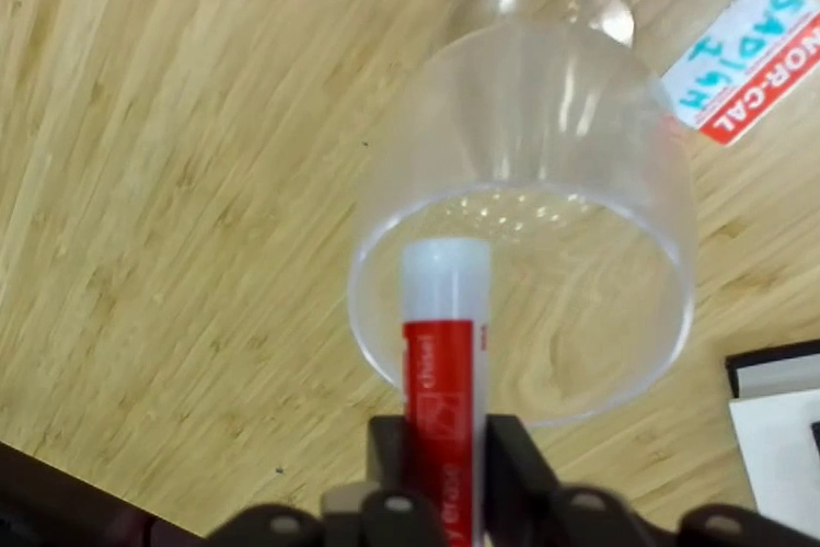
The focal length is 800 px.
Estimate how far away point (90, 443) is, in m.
0.54
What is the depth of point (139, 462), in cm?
54.1
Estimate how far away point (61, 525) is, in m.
1.05
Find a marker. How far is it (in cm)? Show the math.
Pixel: (443, 403)
Opposite edges: (406, 405), (485, 405)
Span in pixels = 485 - 406 = 79 px
Real span: about 1.6 cm
Distance = focal length * real span / span in pixels = 800 * 1.6 / 79 = 16.2 cm
